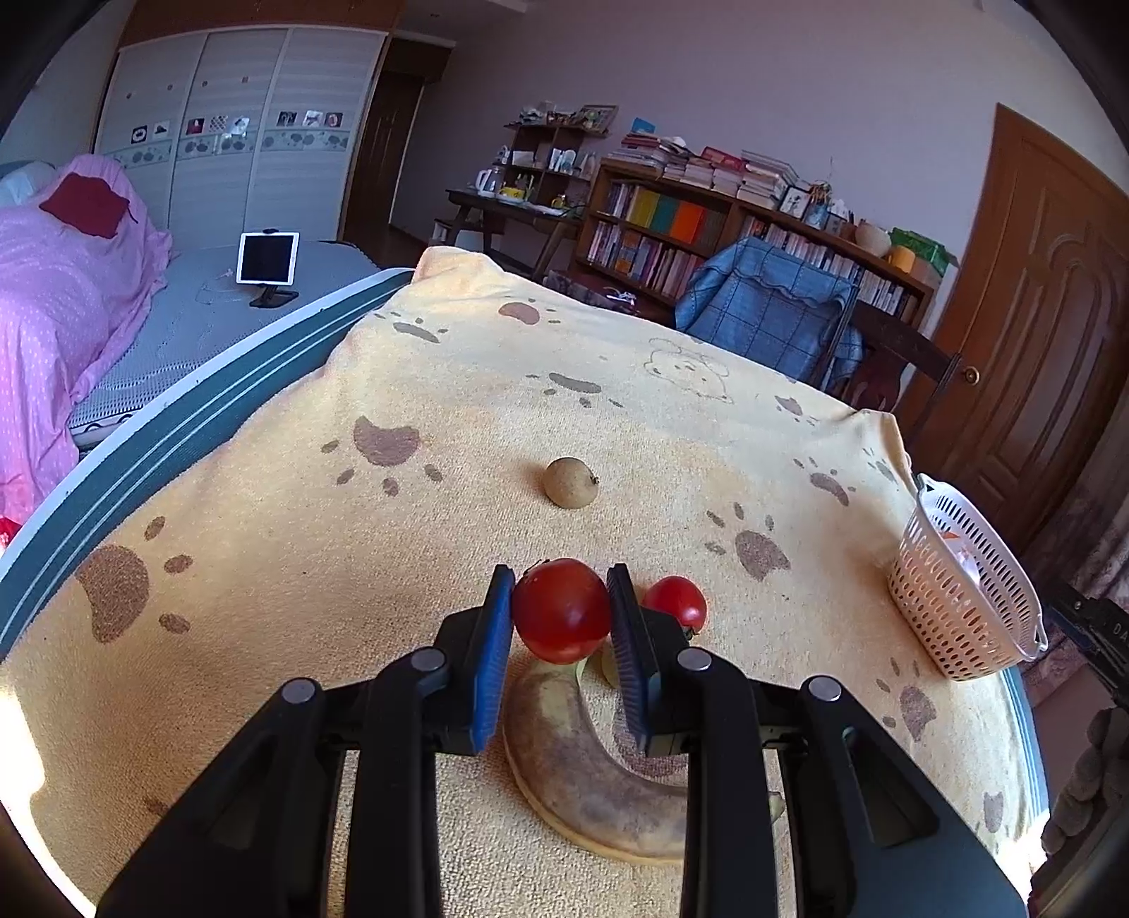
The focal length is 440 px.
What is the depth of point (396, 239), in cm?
382.8
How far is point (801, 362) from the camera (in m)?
1.174
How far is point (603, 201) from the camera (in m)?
1.881
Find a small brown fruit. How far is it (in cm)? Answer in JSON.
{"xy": [570, 482], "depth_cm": 22.1}
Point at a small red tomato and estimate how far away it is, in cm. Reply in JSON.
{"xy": [558, 606], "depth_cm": 10.9}
